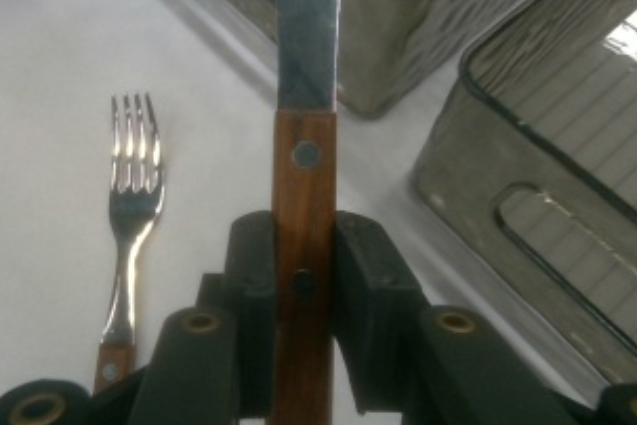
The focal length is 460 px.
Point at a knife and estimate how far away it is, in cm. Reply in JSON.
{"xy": [303, 169], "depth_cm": 8.2}
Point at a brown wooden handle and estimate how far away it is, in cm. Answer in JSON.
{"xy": [116, 362], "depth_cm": 17.4}
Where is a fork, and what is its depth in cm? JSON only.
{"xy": [137, 165], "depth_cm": 20.8}
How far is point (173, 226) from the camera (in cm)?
19.8
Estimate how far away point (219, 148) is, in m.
0.208
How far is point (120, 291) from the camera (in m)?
0.190
